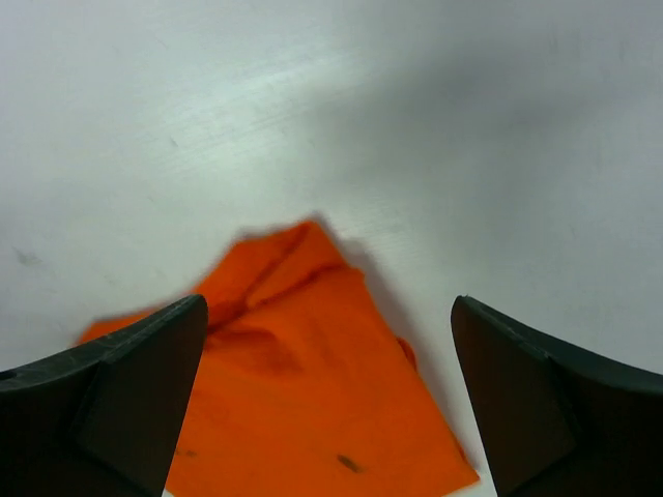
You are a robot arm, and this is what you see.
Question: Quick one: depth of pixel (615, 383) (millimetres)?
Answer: Roughly 67 mm.

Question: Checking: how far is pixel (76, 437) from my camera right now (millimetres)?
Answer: I'd say 75 mm.

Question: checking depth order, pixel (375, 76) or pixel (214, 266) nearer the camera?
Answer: pixel (375, 76)

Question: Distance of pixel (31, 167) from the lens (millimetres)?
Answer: Its depth is about 248 mm.

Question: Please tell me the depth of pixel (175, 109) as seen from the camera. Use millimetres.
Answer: Around 225 mm.

